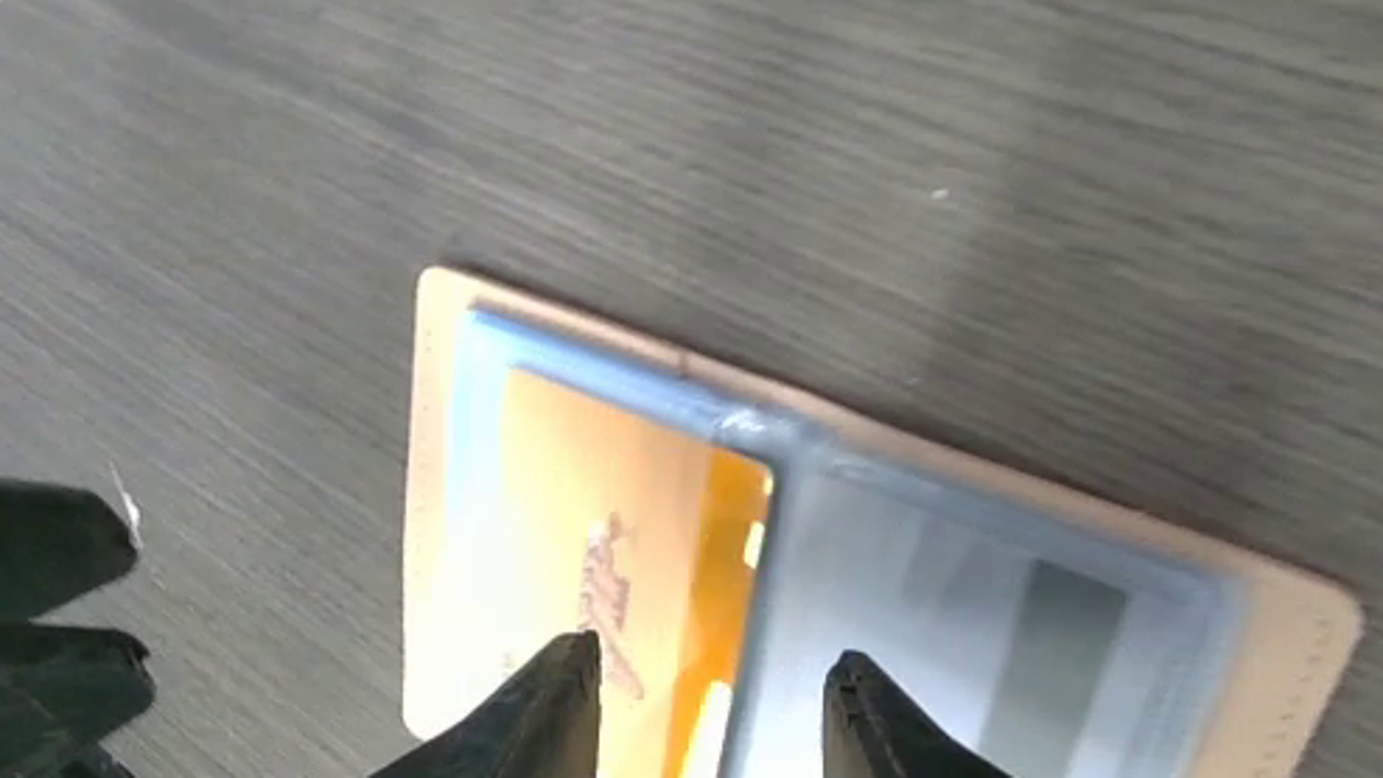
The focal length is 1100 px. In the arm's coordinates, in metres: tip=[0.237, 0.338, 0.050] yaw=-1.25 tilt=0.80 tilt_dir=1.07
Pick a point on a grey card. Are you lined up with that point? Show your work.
Grey card: at (1017, 650)
Where the gripper would land, going straight down: (813, 605)
Gap right in the image ≈ 0.032 m
Gap up in the image ≈ 0.000 m
Image right, in the arm's axes = (cos(yaw), sin(yaw)) = (cos(-1.25), sin(-1.25)) = (0.315, -0.949)
Image up, in the arm's axes = (-sin(yaw), cos(yaw)) = (0.949, 0.315)
Move = gap right × image right + gap up × image up = 0.032 × (0.315, -0.949) + 0.000 × (0.949, 0.315) = (0.010, -0.030) m
Goal = tip + move = (0.237, 0.338) + (0.010, -0.030) = (0.247, 0.308) m
Distance to move = √(0.010² + (-0.030)²) = 0.032 m
Lined up (within 0.02 m)? 0.032 ≥ 0.02, so no
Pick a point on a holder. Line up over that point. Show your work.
Holder: at (1294, 656)
Where the gripper would land, going straight down: (813, 605)
Gap right in the image ≈ 0.067 m
Gap up in the image ≈ 0.007 m (measured parallel to the ground, though from here the point appears below the landing spot)
Image right, in the arm's axes = (cos(yaw), sin(yaw)) = (cos(-1.25), sin(-1.25)) = (0.315, -0.949)
Image up, in the arm's axes = (-sin(yaw), cos(yaw)) = (0.949, 0.315)
Move = gap right × image right + gap up × image up = 0.067 × (0.315, -0.949) + 0.007 × (0.949, 0.315) = (0.028, -0.061) m
Goal = tip + move = (0.237, 0.338) + (0.028, -0.061) = (0.265, 0.277) m
Distance to move = √(0.028² + (-0.061)²) = 0.067 m
Lined up before the move (within 0.02 m)? 0.067 ≥ 0.02, so no
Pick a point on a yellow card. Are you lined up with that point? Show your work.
Yellow card: at (625, 538)
Where the gripper would land, going straight down: (813, 605)
Gap right in the image ≈ -0.036 m
Gap up in the image ≈ 0.005 m
Image right, in the arm's axes = (cos(yaw), sin(yaw)) = (cos(-1.25), sin(-1.25)) = (0.315, -0.949)
Image up, in the arm's axes = (-sin(yaw), cos(yaw)) = (0.949, 0.315)
Move = gap right × image right + gap up × image up = -0.036 × (0.315, -0.949) + 0.005 × (0.949, 0.315) = (-0.007, 0.036) m
Goal = tip + move = (0.237, 0.338) + (-0.007, 0.036) = (0.230, 0.374) m
Distance to move = √((-0.007)² + 0.036²) = 0.037 m
Lined up (within 0.02 m)? 0.037 ≥ 0.02, so no
